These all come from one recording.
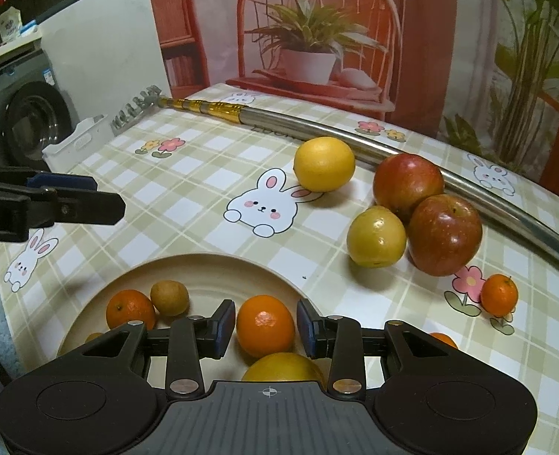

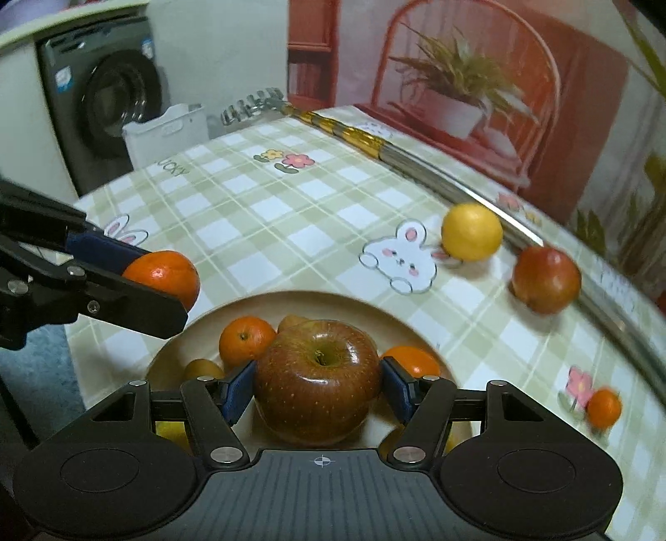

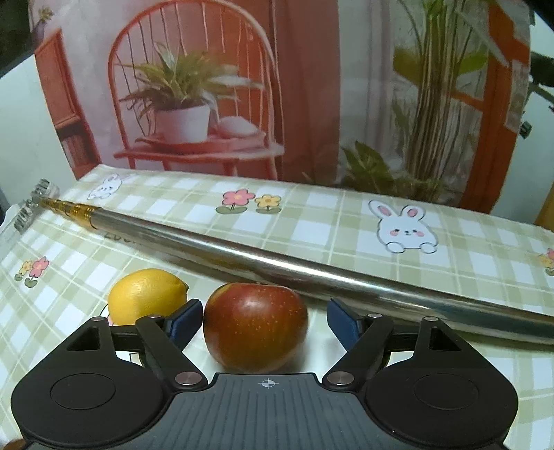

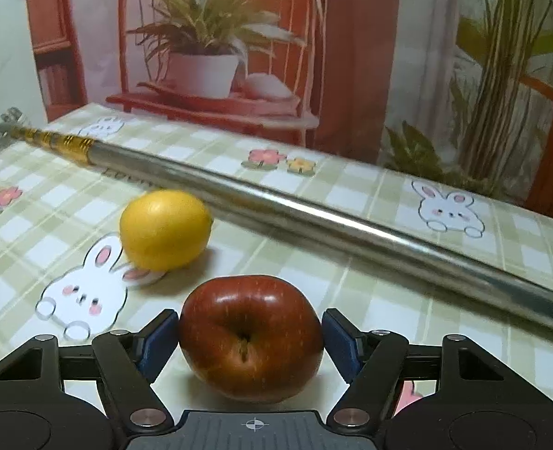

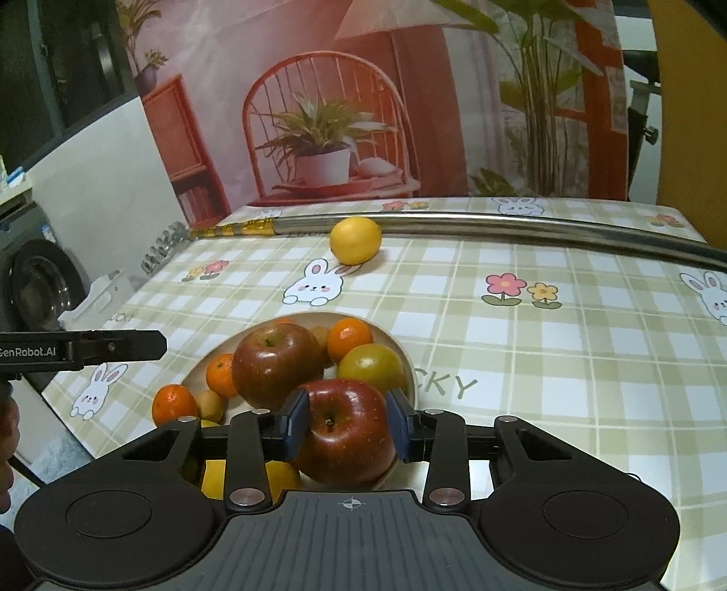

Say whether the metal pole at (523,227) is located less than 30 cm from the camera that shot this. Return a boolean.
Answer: False
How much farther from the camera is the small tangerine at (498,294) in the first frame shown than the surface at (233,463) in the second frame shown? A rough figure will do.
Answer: 11 cm.
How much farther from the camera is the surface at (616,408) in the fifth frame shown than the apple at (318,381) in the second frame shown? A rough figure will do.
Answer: 6 cm.
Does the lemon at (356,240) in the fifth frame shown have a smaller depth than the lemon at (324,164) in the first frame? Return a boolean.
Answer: False
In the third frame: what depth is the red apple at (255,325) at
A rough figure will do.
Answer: Around 13 cm.
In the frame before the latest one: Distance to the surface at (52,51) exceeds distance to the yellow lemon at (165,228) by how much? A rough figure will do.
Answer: Around 42 cm.
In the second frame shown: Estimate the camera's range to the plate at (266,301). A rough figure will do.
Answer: Around 21 cm.
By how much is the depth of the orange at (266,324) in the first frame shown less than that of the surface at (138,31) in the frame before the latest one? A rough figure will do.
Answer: 42 cm.
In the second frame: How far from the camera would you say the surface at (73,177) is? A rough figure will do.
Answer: Around 86 cm.
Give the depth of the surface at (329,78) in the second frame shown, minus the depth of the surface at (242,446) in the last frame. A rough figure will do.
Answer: 61 cm.
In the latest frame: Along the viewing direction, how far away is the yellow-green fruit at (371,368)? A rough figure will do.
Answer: Around 21 cm.
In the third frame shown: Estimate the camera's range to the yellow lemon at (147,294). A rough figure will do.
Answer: Around 16 cm.
